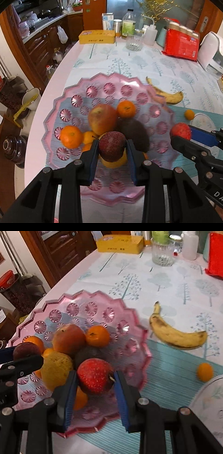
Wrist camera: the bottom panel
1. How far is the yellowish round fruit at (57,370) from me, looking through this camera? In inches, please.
Approximately 8.3 in.
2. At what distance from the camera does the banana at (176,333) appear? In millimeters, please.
238 mm.
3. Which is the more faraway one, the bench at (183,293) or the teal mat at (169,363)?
The bench is deeper.
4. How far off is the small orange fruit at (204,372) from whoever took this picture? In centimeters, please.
The small orange fruit at (204,372) sits about 19.1 cm away.
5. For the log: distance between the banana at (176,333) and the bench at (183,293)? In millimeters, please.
Straight line: 163 mm.
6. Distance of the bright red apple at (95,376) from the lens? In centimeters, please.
The bright red apple at (95,376) sits about 10.9 cm away.
